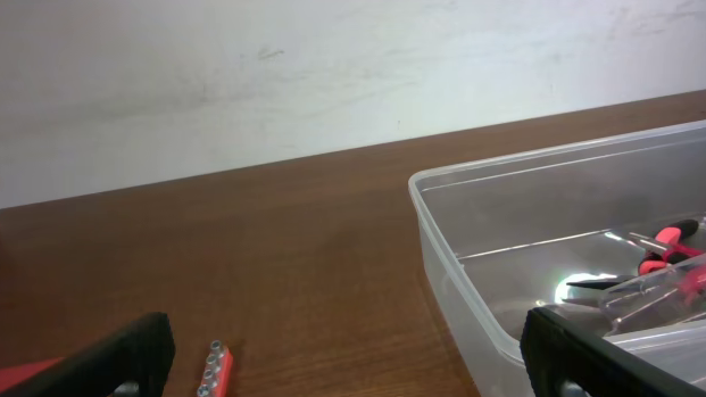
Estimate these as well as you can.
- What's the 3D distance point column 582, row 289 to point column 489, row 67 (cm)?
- 41.0 cm
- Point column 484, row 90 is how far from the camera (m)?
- 0.615 m
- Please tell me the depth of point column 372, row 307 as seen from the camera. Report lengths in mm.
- 324 mm
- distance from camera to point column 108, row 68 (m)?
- 0.530 m
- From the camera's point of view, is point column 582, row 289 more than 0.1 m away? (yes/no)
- yes
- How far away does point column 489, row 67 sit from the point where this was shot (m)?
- 0.599 m
